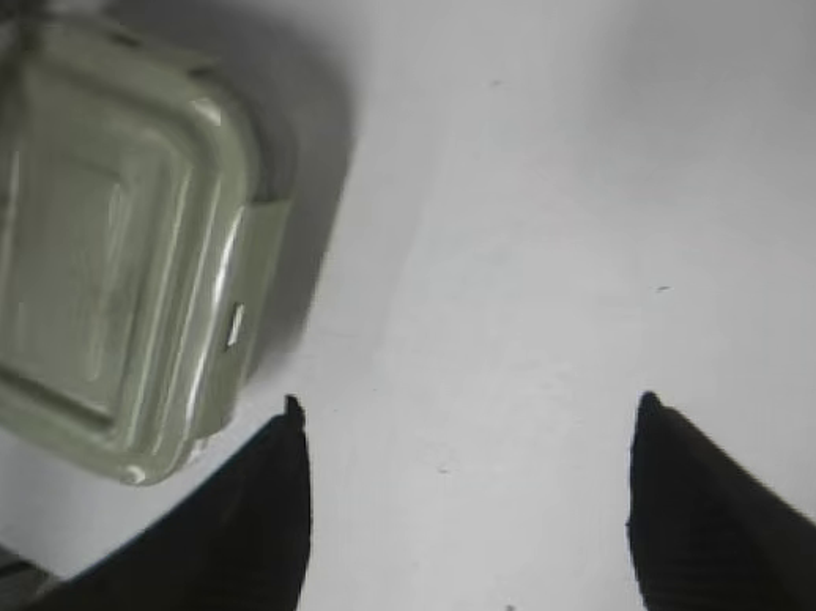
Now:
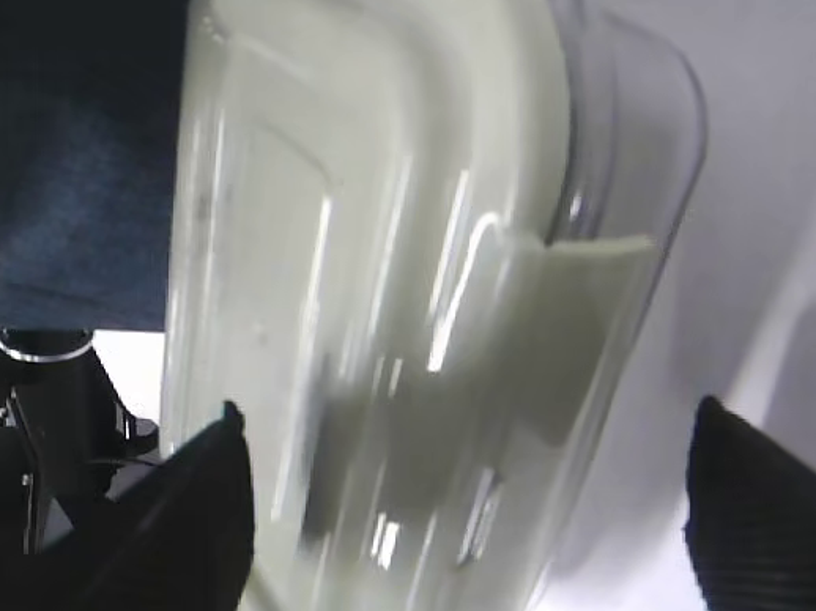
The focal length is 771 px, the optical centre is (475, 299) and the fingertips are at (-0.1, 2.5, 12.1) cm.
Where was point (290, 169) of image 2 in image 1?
[86, 178]
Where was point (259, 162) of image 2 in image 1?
[52, 176]
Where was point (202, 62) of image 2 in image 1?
[4, 122]
